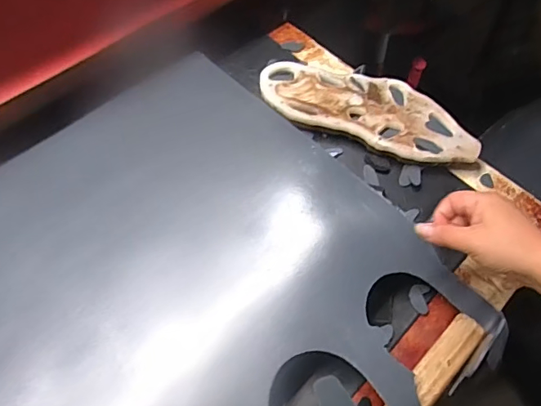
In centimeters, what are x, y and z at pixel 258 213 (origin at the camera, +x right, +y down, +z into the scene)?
(-1.1, 1.1, 52.2)

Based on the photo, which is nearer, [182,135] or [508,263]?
[508,263]

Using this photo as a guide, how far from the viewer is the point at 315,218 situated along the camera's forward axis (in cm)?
51.5

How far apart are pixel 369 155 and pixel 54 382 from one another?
40.0cm

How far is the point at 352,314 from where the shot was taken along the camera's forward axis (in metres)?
0.460

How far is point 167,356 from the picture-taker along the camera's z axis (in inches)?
17.34

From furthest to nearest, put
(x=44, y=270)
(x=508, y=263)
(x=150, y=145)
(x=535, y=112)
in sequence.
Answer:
(x=535, y=112) > (x=150, y=145) > (x=44, y=270) > (x=508, y=263)

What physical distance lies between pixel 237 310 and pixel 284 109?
26.6cm

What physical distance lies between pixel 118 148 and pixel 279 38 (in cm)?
31.5

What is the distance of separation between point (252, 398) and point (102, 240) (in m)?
0.212

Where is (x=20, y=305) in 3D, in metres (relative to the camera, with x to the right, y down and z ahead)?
(-0.223, 0.093, 0.476)

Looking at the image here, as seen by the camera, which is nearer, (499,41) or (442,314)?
(442,314)

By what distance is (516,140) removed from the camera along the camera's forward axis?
187.6 centimetres

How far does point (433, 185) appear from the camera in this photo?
575 millimetres

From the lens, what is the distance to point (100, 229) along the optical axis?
19.96 inches

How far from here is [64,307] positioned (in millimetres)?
470

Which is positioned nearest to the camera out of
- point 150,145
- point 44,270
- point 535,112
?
point 44,270

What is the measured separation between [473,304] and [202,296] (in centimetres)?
27.3

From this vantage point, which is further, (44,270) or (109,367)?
(44,270)

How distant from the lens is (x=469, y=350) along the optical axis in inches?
17.82

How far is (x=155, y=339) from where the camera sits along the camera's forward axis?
45.0cm

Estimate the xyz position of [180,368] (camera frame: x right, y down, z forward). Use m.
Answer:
(-0.076, 0.141, 0.434)

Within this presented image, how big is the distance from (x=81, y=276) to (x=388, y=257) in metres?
0.294
